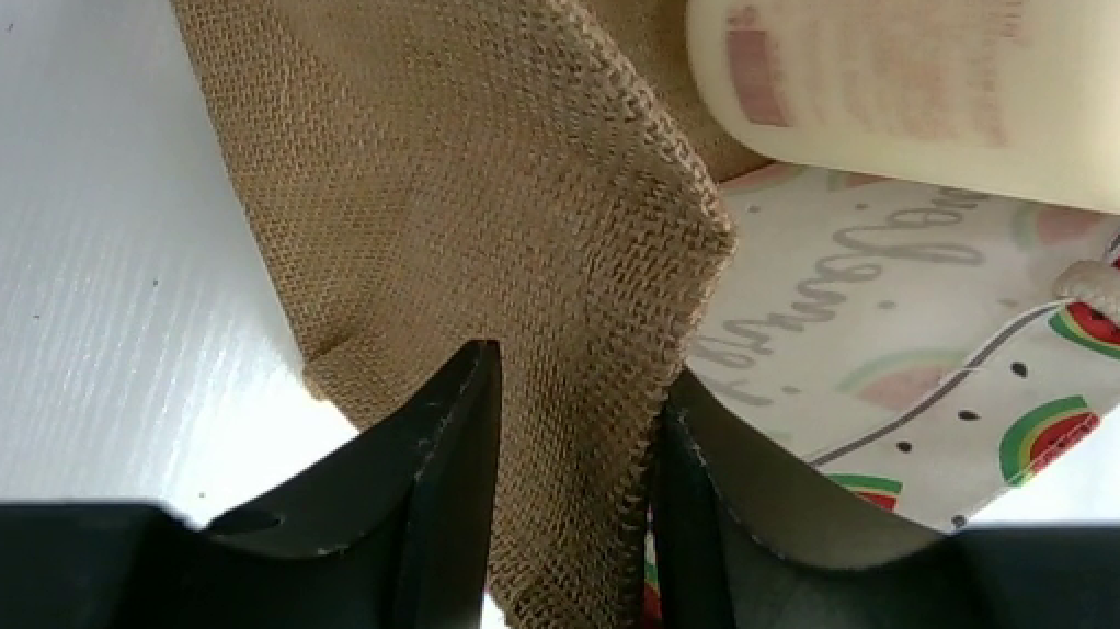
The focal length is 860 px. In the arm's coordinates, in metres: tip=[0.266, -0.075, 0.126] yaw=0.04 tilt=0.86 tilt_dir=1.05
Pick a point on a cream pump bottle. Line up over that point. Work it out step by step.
Cream pump bottle: pixel (1002, 14)
Spot straight below the gripper: (365, 263)
Offset right in the image ~ 0.099 m
Offset up in the image ~ 0.062 m
Image right, in the arm's axes = (cos(yaw), sin(yaw)) = (cos(0.04), sin(0.04)) = (0.999, 0.040)
Image up, in the arm's axes = (-sin(yaw), cos(yaw)) = (-0.040, 0.999)
Move = offset right * image right + offset up * image up = 0.099 * (0.999, 0.040) + 0.062 * (-0.040, 0.999) = (0.096, 0.066) m
New position = tip + move = (0.266, -0.075) + (0.096, 0.066) = (0.362, -0.009) m
Distance to move = sqrt(0.096**2 + 0.066**2) = 0.116 m
Lined up to begin with (within 0.02 m)? 0.116 >= 0.02, so no
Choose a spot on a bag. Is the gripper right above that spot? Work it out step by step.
Bag: pixel (472, 145)
Spot straight below the gripper: (365, 263)
Offset right in the image ~ -0.014 m, ignoring height (the point only appears right of the landing spot because of the viewpoint)
Offset up in the image ~ 0.038 m
Image right, in the arm's axes = (cos(yaw), sin(yaw)) = (cos(0.04), sin(0.04)) = (0.999, 0.040)
Image up, in the arm's axes = (-sin(yaw), cos(yaw)) = (-0.040, 0.999)
Move = offset right * image right + offset up * image up = -0.014 * (0.999, 0.040) + 0.038 * (-0.040, 0.999) = (-0.016, 0.037) m
New position = tip + move = (0.266, -0.075) + (-0.016, 0.037) = (0.250, -0.038) m
Distance to move = sqrt((-0.016)**2 + 0.037**2) = 0.040 m
Lined up (within 0.02 m)? 0.040 >= 0.02, so no
